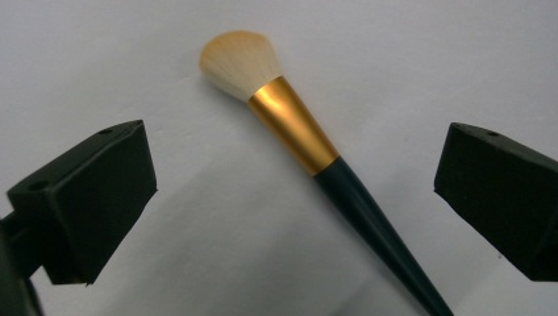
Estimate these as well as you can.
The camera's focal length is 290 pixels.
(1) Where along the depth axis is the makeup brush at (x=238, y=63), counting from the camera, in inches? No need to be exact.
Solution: Depth: 5 in.
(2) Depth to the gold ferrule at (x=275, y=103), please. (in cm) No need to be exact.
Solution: Maybe 13 cm.
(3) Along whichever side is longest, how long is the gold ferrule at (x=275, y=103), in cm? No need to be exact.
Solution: Roughly 5 cm.
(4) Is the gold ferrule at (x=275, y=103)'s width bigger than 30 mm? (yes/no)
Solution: No.
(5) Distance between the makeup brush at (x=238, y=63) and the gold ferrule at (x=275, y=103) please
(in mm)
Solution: That's roughly 24 mm.
